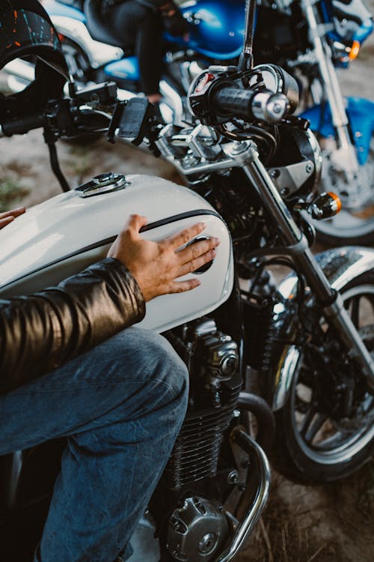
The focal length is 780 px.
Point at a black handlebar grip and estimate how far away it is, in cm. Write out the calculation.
Pixel: (233, 102)
Edges: (212, 97), (250, 106)
Apparent size = sqrt((250 - 212)**2 + (106 - 97)**2) = 39 px
True size ~ 6.2 cm
Depth = focal length * true size / apparent size = 780 * 6.2 / 39 = 124.0 cm
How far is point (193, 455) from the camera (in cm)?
147.4
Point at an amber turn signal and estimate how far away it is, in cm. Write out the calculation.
Pixel: (325, 206)
Edges: (310, 213), (339, 199)
Apparent size = sqrt((339 - 310)**2 + (213 - 199)**2) = 32 px
True size ~ 6.8 cm
Depth = focal length * true size / apparent size = 780 * 6.8 / 32 = 165.8 cm
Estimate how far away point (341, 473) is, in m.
1.971
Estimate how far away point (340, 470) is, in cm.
196.7
